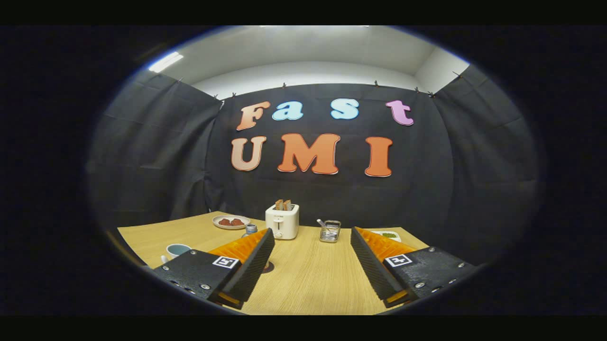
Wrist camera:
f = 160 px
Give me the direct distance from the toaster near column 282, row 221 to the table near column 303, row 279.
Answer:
around 302 millimetres
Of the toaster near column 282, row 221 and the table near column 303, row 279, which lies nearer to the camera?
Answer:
the table
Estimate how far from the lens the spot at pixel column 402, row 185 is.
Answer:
around 801 millimetres
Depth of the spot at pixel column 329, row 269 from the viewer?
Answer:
around 408 millimetres
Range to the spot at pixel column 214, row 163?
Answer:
around 995 millimetres
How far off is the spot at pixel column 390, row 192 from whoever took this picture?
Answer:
around 818 millimetres
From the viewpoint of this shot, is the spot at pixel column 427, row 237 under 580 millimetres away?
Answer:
no
